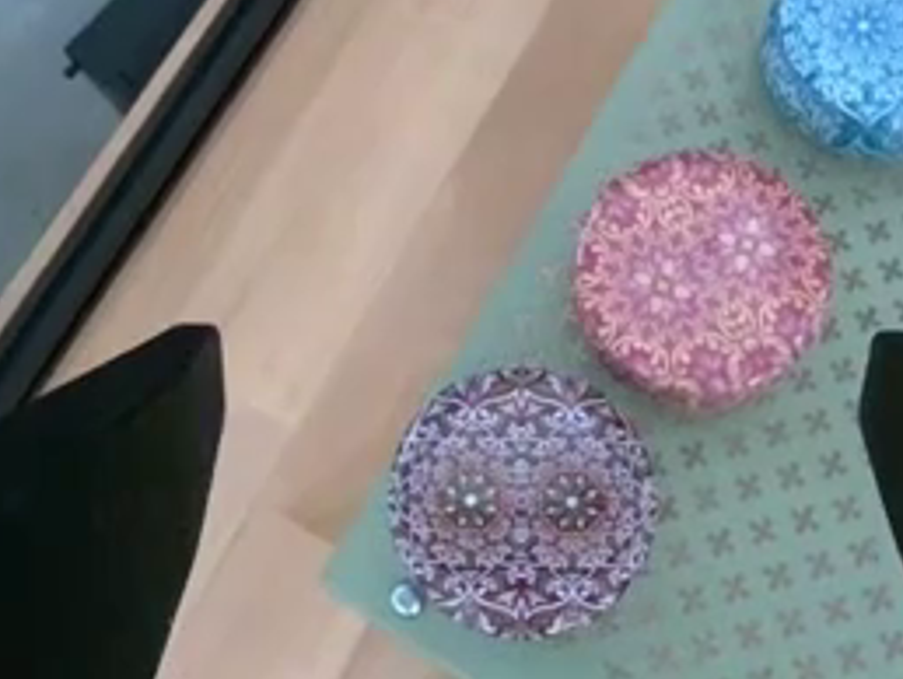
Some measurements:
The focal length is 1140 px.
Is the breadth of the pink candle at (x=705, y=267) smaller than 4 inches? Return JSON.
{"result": true}
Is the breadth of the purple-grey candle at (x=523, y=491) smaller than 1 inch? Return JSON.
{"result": false}
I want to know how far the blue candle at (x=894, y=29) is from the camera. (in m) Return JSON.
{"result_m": 0.296}
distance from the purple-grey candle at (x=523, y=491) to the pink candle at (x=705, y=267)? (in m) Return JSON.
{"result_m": 0.070}
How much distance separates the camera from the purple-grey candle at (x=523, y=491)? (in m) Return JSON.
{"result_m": 0.265}
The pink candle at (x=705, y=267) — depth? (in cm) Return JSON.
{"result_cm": 27.9}
